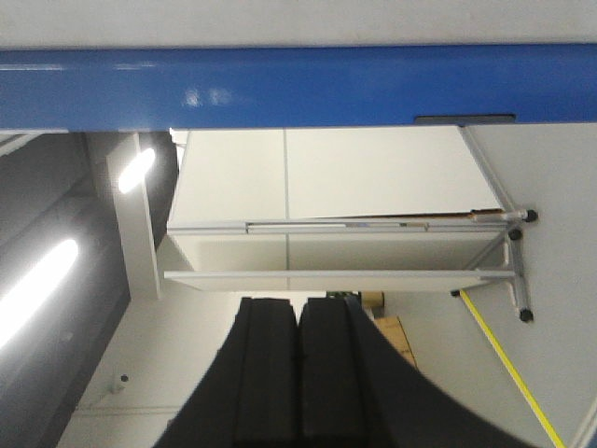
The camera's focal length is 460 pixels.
What's the depth to the point at 304,192? Measure in cm. 212.6
The point at 344,396 or the point at 438,193, farther from camera? point at 438,193
Does the point at 377,23 fall at a range of less than 10 centimeters from the camera? Answer yes or no. No.
From this vantage point, how far off is the point at 549,64? Measure in cm. 30.5
Check if the point at 289,168 is closer to camera than the point at 367,328. Answer yes or no. No.
